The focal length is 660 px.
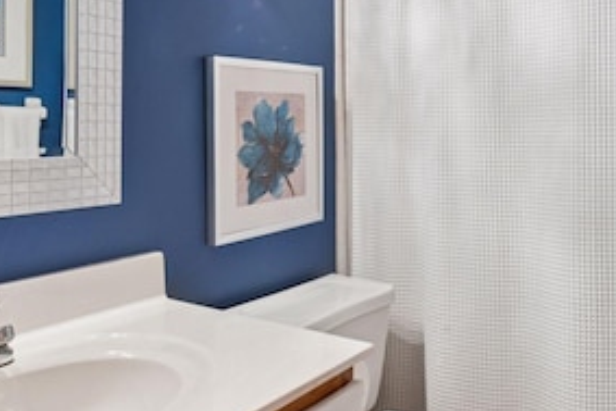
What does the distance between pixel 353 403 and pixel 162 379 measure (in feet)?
1.06

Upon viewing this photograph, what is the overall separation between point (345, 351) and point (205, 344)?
243 millimetres

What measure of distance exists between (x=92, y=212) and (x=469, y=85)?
1.09 meters

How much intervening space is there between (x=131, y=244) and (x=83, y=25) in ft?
1.55

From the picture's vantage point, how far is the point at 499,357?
1917 mm

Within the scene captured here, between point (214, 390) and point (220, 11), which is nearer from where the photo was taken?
point (214, 390)

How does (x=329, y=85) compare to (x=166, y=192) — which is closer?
(x=166, y=192)

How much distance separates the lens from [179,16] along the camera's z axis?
4.96ft

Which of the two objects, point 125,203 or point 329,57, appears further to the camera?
point 329,57

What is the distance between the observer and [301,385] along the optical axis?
1019mm

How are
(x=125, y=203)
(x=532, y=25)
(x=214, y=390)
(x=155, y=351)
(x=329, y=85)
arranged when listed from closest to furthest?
(x=214, y=390)
(x=155, y=351)
(x=125, y=203)
(x=532, y=25)
(x=329, y=85)

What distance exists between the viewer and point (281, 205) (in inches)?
73.1

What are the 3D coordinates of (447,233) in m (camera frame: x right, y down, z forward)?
(0.41, 0.08, 1.95)

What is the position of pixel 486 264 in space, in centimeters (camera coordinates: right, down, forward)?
(51, 16, 189)

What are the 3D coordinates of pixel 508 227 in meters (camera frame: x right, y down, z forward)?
(0.56, 0.06, 1.85)

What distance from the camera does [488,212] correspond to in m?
1.87

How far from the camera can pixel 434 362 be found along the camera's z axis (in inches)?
79.5

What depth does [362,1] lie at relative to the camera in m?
2.01

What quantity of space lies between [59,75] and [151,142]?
27 cm

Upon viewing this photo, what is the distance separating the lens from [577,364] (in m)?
1.76

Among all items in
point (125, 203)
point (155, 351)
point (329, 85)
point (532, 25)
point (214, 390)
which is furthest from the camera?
point (329, 85)

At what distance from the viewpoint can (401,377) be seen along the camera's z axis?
216 centimetres

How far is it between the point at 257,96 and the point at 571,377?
3.65 ft
